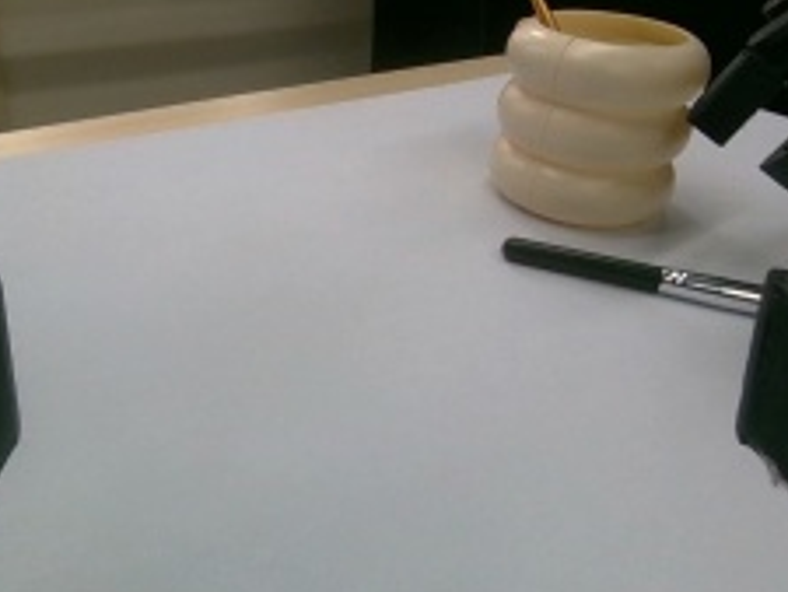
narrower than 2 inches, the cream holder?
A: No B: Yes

A

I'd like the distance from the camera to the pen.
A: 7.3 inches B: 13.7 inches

B

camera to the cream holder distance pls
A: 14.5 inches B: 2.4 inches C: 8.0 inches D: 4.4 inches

A

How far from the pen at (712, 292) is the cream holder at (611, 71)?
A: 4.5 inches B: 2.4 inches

A

